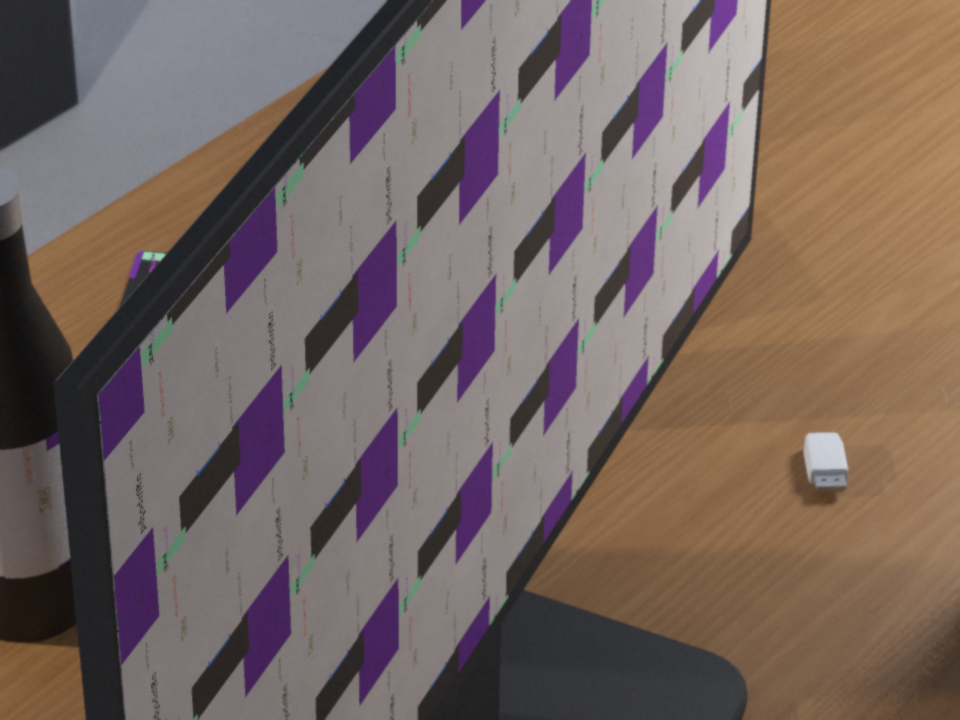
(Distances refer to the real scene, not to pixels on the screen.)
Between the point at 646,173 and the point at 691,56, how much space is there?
5.4 cm

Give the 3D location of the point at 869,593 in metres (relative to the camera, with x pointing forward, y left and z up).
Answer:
(1.472, -0.176, -0.106)

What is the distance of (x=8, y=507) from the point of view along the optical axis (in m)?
1.388

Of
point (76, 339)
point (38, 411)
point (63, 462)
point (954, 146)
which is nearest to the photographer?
point (63, 462)

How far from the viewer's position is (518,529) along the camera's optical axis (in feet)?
4.275

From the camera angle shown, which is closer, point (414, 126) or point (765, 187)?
point (414, 126)

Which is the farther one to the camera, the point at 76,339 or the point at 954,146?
the point at 954,146

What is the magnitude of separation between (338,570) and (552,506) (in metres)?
0.231

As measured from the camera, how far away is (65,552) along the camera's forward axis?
4.657 ft

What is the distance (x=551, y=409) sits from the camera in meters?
1.298

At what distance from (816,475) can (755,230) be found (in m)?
0.196

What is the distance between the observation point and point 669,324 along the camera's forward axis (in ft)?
4.671

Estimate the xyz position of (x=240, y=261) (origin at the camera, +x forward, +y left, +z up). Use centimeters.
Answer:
(96.6, 7.1, 2.9)

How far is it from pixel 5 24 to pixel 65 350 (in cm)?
156.0

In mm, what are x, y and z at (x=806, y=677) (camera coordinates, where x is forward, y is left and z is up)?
(1431, -144, -140)

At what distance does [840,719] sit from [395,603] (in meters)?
0.300

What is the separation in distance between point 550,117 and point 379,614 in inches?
7.57

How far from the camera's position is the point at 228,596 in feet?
3.392

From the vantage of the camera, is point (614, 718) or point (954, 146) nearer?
point (614, 718)

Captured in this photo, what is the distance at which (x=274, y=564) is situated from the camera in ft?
3.488

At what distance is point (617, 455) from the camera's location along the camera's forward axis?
154.1 centimetres

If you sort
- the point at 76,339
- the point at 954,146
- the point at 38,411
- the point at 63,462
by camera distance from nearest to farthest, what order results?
the point at 63,462 < the point at 38,411 < the point at 76,339 < the point at 954,146

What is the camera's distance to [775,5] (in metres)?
1.832
